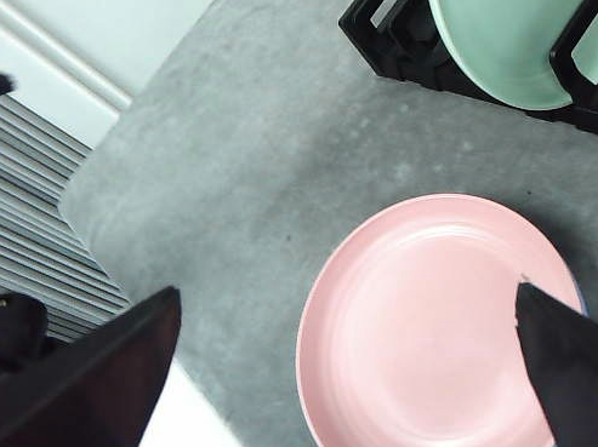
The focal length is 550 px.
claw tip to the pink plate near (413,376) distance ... 0.274 meters
